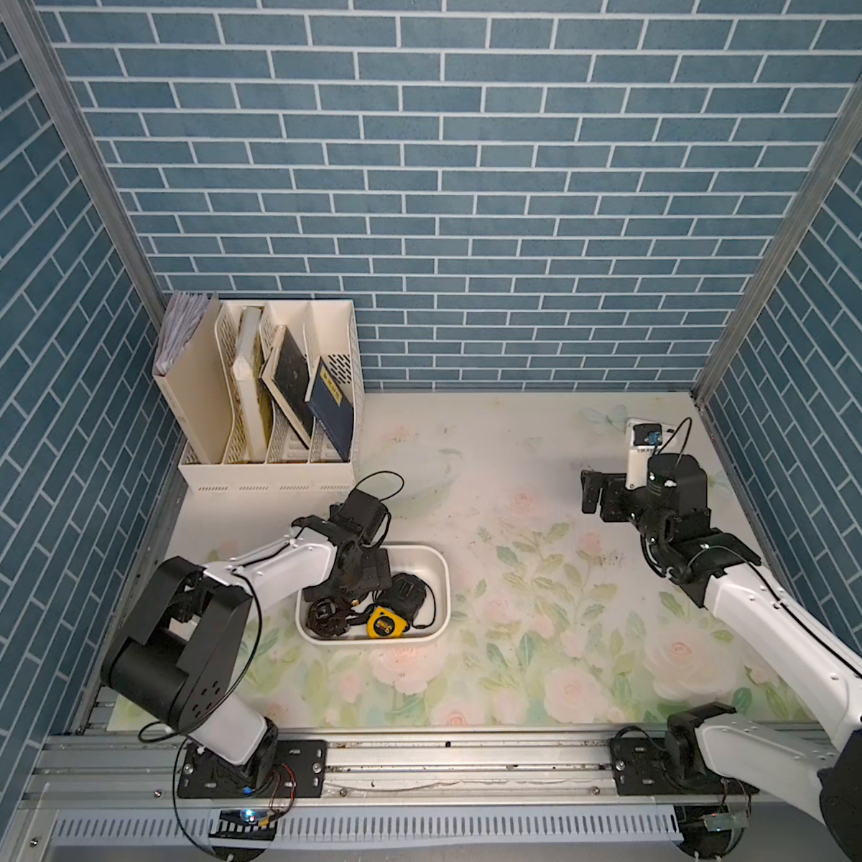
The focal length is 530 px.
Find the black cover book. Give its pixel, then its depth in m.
(286, 377), 1.009 m
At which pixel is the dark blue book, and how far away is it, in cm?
(331, 406), 108.1 cm
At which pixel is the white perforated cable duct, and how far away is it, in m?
(368, 826), 0.715 m
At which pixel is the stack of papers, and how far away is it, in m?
(185, 312), 0.944 m
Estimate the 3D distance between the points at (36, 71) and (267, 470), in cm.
68.2
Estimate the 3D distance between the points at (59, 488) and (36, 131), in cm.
52.3
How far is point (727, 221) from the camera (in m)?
0.95
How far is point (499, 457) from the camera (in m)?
1.12
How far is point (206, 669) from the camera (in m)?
0.45
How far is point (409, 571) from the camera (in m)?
0.94
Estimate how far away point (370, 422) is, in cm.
118.2
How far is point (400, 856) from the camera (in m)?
0.69
